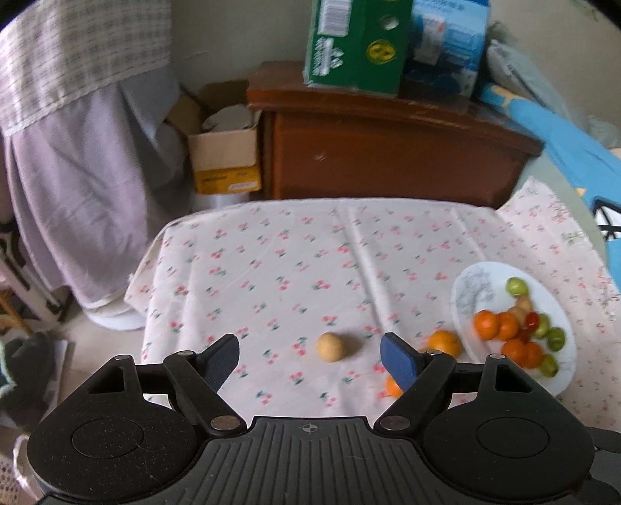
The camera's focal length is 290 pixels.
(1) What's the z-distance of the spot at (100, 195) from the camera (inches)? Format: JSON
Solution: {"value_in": 15.3}
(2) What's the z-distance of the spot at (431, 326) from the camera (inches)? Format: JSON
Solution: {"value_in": 11.4}
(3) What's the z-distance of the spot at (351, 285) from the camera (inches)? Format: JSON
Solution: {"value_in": 12.6}
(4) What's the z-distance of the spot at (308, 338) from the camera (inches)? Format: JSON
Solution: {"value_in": 10.7}
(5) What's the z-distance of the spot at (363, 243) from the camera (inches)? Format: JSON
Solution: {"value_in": 14.5}
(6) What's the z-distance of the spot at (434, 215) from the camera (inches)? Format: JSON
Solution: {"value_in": 16.9}
